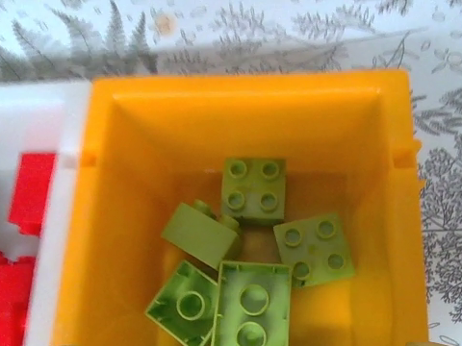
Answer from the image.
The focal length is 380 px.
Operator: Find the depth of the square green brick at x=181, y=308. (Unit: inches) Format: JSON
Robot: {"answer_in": 6.6}
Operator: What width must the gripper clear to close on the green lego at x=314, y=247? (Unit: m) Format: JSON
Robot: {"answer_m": 0.031}
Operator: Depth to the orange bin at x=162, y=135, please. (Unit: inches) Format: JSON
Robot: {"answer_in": 6.8}
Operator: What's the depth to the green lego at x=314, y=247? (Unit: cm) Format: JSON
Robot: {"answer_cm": 17.4}
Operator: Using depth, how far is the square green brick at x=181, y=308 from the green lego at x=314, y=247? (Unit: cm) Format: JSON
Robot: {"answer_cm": 6.6}
